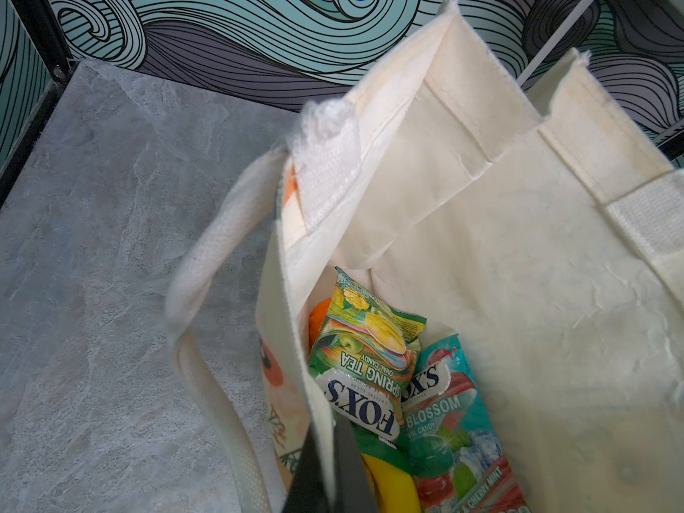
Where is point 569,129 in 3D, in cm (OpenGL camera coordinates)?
(12.6, 6.6, -16.9)

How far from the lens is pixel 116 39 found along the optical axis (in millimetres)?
433

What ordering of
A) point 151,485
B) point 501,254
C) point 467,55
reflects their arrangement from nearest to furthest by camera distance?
point 467,55, point 501,254, point 151,485

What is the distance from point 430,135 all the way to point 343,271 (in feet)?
0.613

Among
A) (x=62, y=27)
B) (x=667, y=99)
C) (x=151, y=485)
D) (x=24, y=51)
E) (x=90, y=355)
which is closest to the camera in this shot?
(x=151, y=485)

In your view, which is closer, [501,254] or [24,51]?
[501,254]

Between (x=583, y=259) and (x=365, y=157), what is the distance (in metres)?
0.166

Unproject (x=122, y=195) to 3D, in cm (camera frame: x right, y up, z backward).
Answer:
(-28.6, 7.4, -35.9)

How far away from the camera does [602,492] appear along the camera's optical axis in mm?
199

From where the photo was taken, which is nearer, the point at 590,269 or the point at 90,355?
the point at 590,269

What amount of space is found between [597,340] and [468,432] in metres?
0.125

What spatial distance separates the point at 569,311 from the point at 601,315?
17 mm

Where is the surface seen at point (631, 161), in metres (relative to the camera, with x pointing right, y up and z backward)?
(0.152, 0.047, -0.162)

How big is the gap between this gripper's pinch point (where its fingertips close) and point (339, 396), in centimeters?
17.3

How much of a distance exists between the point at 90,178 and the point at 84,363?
0.220 m

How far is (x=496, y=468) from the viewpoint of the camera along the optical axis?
0.242m

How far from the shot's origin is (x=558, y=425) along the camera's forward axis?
221 mm

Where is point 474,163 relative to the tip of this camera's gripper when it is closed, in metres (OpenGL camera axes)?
(0.078, 0.100, -0.070)

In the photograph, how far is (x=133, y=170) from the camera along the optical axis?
0.378 meters

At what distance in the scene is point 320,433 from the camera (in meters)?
0.073

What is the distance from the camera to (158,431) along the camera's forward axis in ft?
0.892

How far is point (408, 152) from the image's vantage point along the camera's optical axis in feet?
0.588

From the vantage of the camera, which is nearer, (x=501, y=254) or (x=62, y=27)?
(x=501, y=254)

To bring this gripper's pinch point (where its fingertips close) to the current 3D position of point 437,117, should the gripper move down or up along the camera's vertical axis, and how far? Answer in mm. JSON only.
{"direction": "up", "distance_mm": 121}

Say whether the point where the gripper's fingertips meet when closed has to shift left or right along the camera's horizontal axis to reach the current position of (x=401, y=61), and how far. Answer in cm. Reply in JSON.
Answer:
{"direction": "right", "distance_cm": 3.0}

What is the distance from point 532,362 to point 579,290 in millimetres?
67

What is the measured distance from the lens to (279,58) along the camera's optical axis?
19.06 inches
